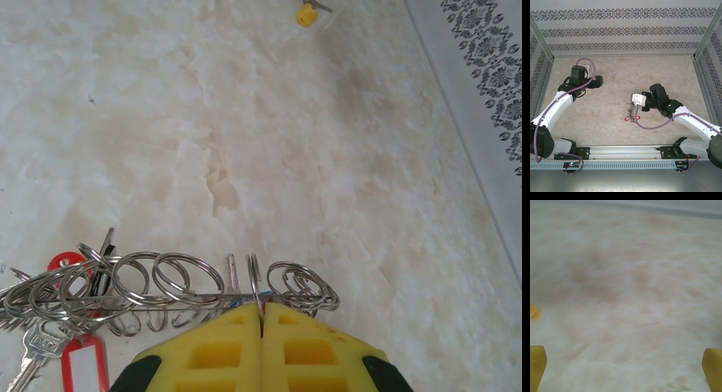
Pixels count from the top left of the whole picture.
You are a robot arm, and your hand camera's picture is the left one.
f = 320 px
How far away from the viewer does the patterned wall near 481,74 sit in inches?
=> 20.7 inches
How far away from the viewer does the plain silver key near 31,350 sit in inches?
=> 7.2 inches
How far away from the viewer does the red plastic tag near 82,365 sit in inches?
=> 7.6 inches
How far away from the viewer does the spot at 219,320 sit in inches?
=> 3.1 inches
